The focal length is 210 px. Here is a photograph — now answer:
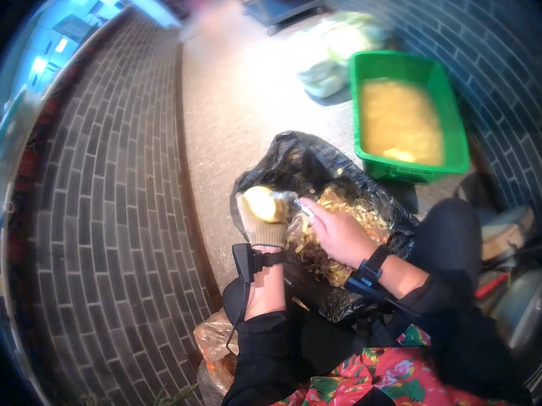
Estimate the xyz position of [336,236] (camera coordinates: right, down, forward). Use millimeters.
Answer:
(98, 50, 300)

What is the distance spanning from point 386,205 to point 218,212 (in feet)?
2.619

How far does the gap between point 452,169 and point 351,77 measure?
0.470 meters

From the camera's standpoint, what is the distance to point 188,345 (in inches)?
24.80

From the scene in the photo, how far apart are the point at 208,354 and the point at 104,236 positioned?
52.4 centimetres

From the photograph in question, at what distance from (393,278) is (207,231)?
97.1 centimetres

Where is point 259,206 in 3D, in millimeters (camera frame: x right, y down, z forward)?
(-24, 7, 428)

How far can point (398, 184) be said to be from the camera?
28.28 inches

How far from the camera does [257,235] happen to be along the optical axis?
1.294ft

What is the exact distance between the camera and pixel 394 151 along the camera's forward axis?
2.152ft

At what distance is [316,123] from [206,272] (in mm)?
936

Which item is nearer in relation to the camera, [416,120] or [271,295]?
[271,295]

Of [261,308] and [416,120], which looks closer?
[261,308]

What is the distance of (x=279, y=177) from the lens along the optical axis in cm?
65.6

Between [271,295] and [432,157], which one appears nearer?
[271,295]

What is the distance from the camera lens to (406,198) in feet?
2.386

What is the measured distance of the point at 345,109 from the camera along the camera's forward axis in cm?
89.7

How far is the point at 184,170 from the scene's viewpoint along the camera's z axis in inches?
46.34

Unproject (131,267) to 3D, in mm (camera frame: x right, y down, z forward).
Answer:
(-514, 230, 610)

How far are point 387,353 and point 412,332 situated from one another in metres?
0.086

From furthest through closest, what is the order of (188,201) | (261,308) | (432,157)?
(188,201) > (432,157) > (261,308)

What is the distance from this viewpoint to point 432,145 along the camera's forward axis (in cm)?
57.3

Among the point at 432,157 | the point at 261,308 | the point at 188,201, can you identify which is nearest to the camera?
the point at 261,308
